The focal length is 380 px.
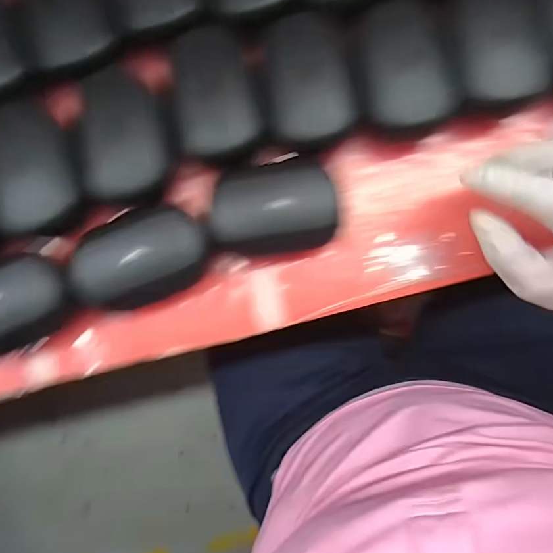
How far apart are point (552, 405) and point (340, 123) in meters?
0.355

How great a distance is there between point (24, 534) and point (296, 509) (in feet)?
3.864

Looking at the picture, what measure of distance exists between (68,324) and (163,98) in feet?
0.515

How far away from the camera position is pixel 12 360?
0.244 meters

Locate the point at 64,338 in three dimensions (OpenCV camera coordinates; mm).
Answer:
(-143, 42, 254)

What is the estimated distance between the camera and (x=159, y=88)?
24.1 centimetres

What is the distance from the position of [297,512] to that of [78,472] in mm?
860

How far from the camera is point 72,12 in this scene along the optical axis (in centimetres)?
24.0

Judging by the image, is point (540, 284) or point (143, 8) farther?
point (143, 8)

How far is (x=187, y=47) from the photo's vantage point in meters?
0.241

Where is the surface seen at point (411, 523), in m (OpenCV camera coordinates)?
(0.071, 0.129, 0.199)

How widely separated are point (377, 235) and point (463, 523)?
0.169 m

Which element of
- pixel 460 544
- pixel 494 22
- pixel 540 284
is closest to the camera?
pixel 460 544

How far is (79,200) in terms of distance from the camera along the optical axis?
0.238 meters

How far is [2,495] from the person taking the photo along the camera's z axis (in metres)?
1.035

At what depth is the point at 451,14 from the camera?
241 millimetres

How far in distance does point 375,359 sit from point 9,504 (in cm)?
118.4

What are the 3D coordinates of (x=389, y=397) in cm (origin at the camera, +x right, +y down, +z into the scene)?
(10.2, 11.0, 34.5)

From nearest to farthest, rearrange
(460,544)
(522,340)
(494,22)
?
(460,544)
(494,22)
(522,340)

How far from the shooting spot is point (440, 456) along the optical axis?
273 mm

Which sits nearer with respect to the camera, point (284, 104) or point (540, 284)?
point (540, 284)

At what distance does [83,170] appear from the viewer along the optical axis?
0.237m
